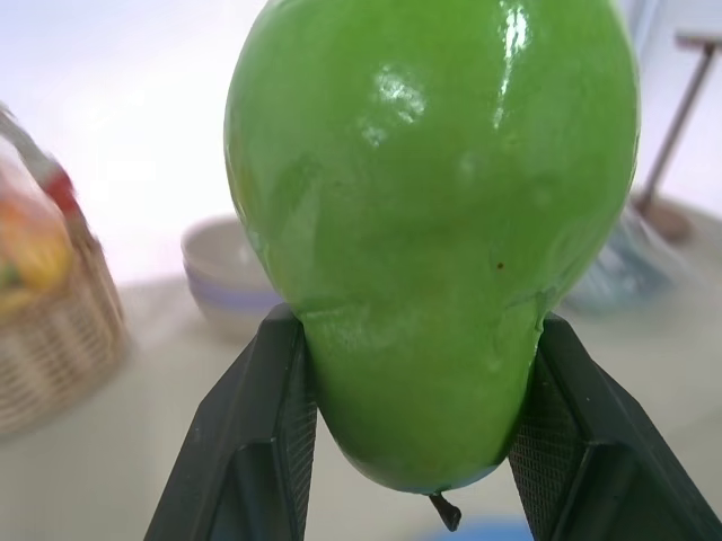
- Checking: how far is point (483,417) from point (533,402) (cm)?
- About 1.0 centimetres.
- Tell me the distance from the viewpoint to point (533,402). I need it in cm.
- Its depth is about 7.2 centimetres.
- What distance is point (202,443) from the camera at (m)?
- I'd estimate 0.061 metres.
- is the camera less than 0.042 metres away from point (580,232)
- No
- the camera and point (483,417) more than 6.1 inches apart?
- No
